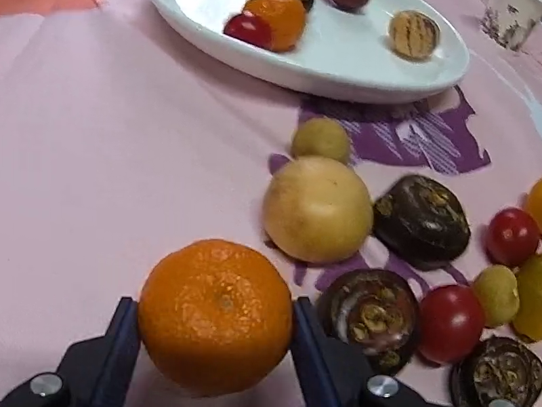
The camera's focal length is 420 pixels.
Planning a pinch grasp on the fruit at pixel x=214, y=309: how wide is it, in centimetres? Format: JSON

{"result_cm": 4.2}

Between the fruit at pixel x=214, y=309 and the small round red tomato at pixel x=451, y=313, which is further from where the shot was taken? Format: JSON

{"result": "small round red tomato"}

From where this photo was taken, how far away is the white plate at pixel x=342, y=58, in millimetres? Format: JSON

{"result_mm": 274}

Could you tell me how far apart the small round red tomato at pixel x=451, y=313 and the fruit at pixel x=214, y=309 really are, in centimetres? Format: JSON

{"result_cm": 9.4}

